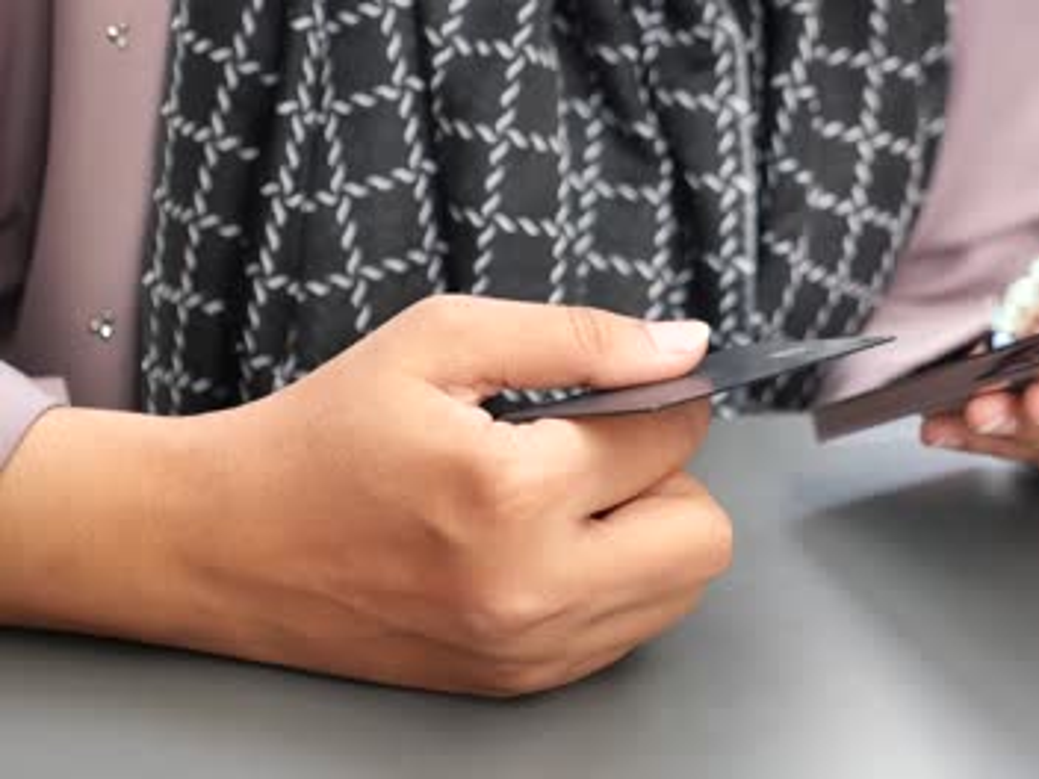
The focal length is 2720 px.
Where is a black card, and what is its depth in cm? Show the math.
Location: (703, 379)
Edge pixels: (506, 420), (889, 337)
Size in the image = √((889 − 506)² + (420 − 337)²) = 392 px
True size ≈ 8.0 cm
Distance from the camera = focal length × true size / size in the image = 2720 × 8.0 / 392 = 55.5 cm
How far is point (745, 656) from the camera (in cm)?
58.3
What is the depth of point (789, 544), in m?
0.64
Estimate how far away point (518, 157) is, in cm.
69.8
